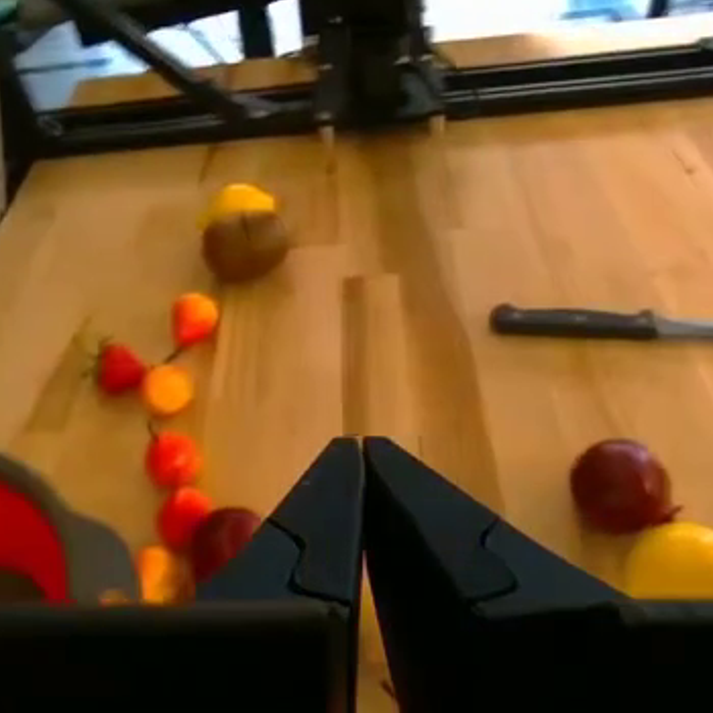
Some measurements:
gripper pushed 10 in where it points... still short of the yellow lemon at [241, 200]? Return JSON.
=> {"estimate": true}
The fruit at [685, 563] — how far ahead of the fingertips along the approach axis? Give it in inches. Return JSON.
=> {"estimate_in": 5.8}
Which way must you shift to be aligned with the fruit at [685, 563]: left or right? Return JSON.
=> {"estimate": "right"}
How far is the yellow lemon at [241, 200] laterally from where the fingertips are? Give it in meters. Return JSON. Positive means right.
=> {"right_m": -0.063}
